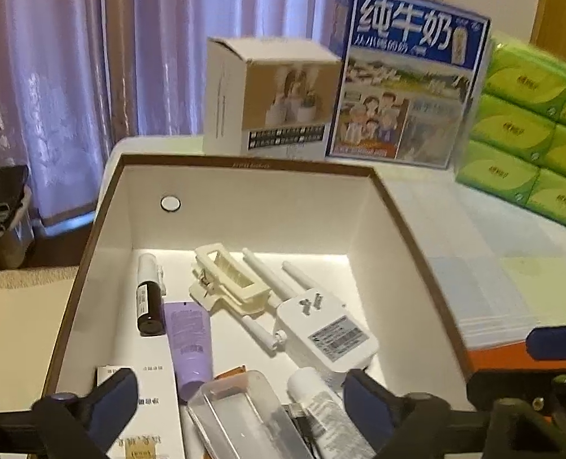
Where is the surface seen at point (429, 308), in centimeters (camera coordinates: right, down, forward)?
(10.6, 5.4, 28.6)

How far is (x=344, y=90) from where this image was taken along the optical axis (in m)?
0.602

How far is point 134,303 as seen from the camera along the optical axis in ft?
1.244

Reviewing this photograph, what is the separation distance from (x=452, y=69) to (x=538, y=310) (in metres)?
0.373

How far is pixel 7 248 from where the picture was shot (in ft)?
3.983

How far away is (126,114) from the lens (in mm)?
1338

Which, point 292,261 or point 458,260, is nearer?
point 292,261

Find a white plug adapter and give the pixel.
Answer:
(329, 336)

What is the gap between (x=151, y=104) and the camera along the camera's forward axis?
1.396 m

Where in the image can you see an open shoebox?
(416, 242)

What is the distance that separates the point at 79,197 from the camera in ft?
5.194

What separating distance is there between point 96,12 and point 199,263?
1.173 metres

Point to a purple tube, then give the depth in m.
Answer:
(187, 343), 0.323 m

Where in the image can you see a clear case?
[252,433]

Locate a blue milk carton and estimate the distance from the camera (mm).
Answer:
[410,84], 600 mm

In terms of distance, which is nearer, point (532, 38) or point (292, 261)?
point (292, 261)

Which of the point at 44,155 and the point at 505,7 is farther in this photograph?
the point at 44,155

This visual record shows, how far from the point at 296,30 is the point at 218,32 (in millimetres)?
267

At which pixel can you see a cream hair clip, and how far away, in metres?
[229,282], 0.375 metres

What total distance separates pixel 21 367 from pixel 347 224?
57.9 cm

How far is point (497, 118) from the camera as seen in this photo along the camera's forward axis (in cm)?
57.9

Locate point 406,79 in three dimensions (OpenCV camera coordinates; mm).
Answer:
(189, -230, 594)

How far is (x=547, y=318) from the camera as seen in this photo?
0.440 meters
